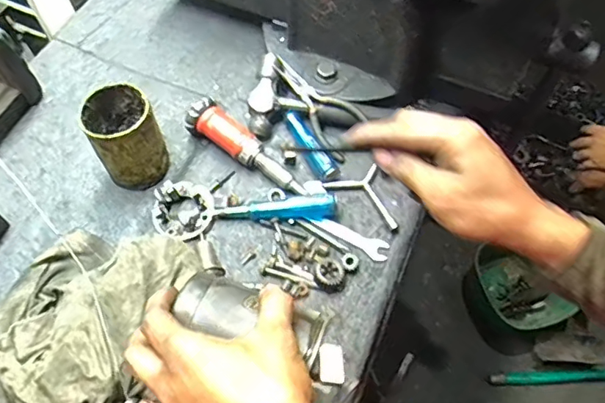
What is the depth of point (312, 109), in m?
0.66
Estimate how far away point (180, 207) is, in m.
0.61
